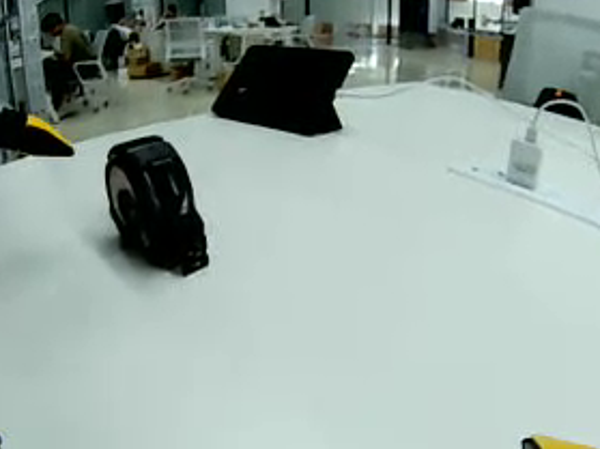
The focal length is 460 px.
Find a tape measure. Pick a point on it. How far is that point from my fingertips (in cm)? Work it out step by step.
Where the fingertips would meet: at (275, 426), depth ≈ 12.5 cm
Tape measure: at (153, 209), depth ≈ 30.9 cm
Ahead = object depth − fingertip depth = 30.9 − 12.5 = 18.4 cm
Right of the fingertips ≈ -7.9 cm
Down from the fingertips ≈ -6.8 cm
Total distance = √(ahead² + right² + down²) = √(18.4² + (-7.9)² + (-6.8)²) = 21.1 cm
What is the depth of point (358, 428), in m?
0.20
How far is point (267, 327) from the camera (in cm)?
26.5
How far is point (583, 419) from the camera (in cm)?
17.7
